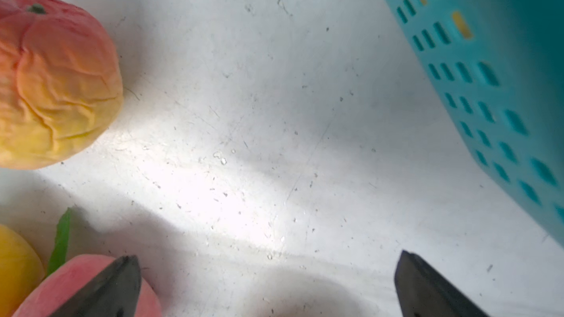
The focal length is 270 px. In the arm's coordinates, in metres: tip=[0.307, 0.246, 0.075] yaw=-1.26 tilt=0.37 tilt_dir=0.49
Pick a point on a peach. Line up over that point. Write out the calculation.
Peach: at (16, 77)
Spot straight below the gripper: (275, 203)
Gap right in the image ≈ -0.087 m
Gap up in the image ≈ 0.064 m
Image right, in the arm's axes = (cos(yaw), sin(yaw)) = (cos(-1.26), sin(-1.26)) = (0.306, -0.952)
Image up, in the arm's axes = (-sin(yaw), cos(yaw)) = (0.952, 0.306)
Move = gap right × image right + gap up × image up = -0.087 × (0.306, -0.952) + 0.064 × (0.952, 0.306) = (0.034, 0.102) m
Goal = tip + move = (0.307, 0.246) + (0.034, 0.102) = (0.341, 0.348) m
Length of the move = √(0.034² + 0.102²) = 0.108 m
Lined up before moving (within 0.02 m)? 0.108 ≥ 0.02, so no
